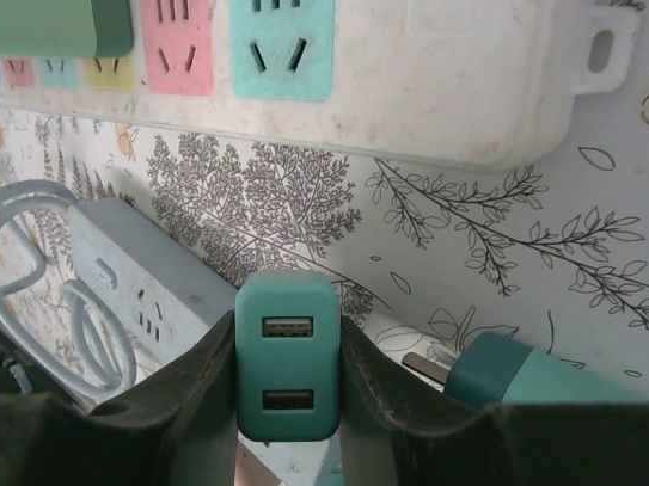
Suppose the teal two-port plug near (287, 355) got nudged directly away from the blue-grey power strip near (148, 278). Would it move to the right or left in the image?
Right.
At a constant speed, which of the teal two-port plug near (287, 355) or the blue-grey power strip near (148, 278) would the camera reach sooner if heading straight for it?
The teal two-port plug.
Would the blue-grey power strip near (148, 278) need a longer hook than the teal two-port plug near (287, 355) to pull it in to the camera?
Yes.
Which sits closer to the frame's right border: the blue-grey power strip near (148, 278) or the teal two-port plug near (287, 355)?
The teal two-port plug.
